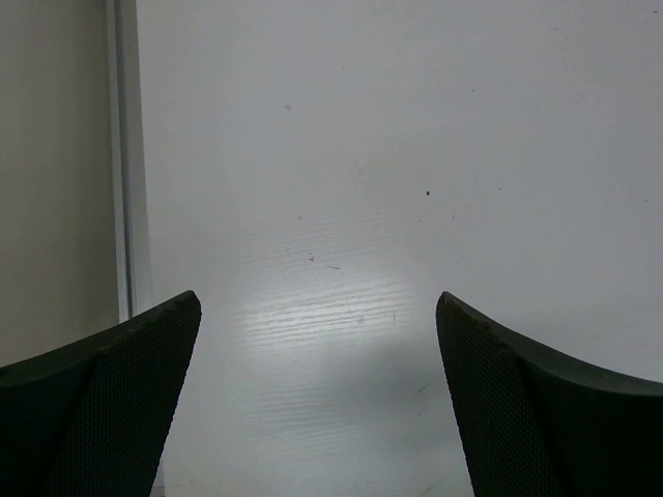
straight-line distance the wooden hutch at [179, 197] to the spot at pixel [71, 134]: can't see any wooden hutch
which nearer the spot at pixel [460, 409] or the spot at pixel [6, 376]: the spot at pixel [6, 376]
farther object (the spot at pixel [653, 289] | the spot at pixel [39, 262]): the spot at pixel [39, 262]
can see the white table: yes
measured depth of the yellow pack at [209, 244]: not in this picture
